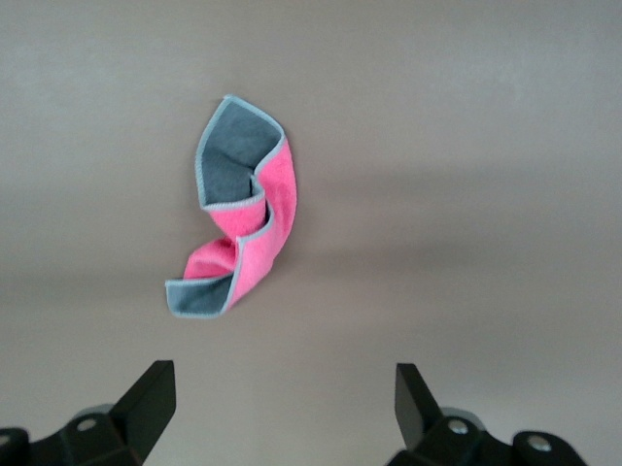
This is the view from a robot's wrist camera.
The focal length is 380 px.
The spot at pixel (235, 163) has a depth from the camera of 369 mm.
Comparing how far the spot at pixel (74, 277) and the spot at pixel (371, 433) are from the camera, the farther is the spot at pixel (371, 433).
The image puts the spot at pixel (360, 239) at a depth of 423 mm.
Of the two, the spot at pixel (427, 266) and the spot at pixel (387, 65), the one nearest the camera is the spot at pixel (387, 65).
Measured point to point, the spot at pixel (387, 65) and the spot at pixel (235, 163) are 179 mm apart.
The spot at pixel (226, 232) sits 341 mm from the camera.
